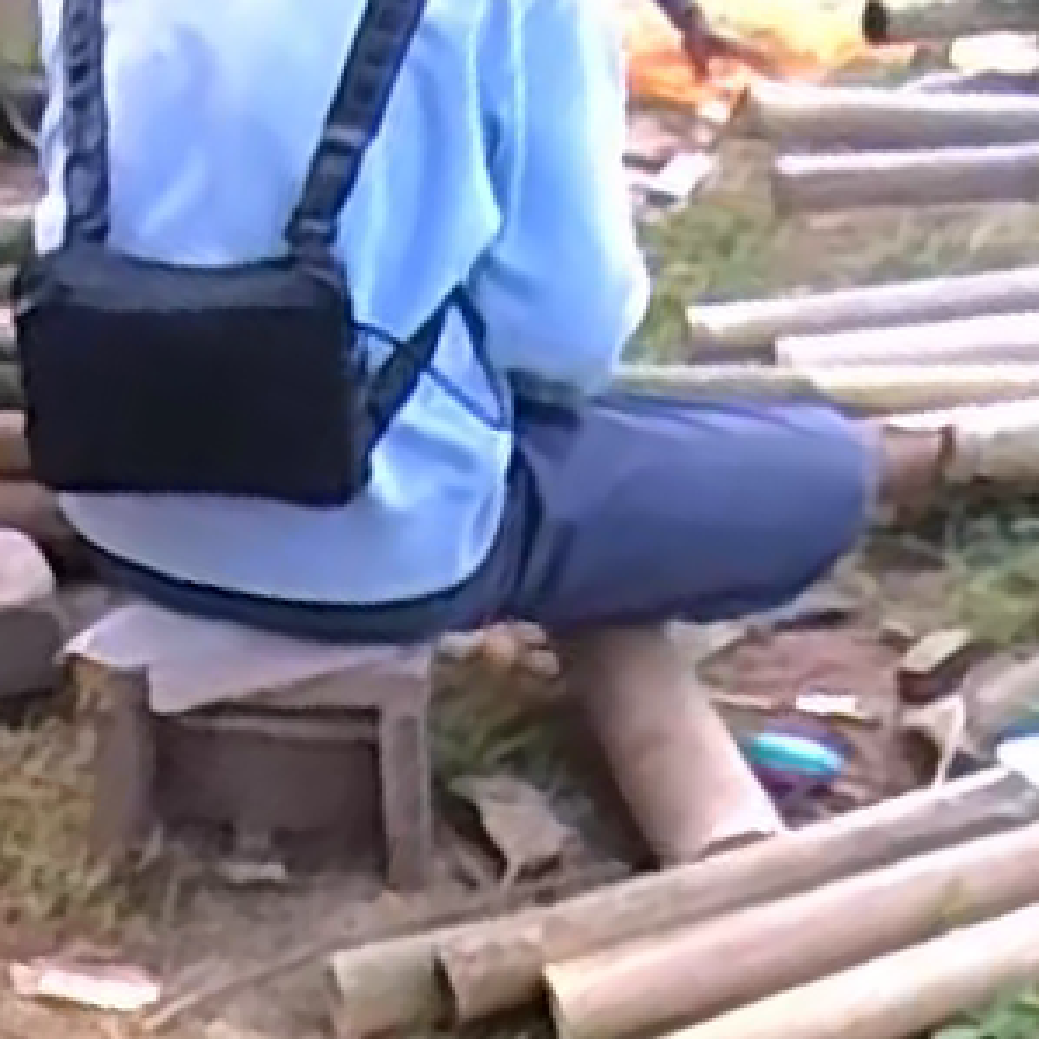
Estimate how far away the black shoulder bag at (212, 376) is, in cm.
161.5
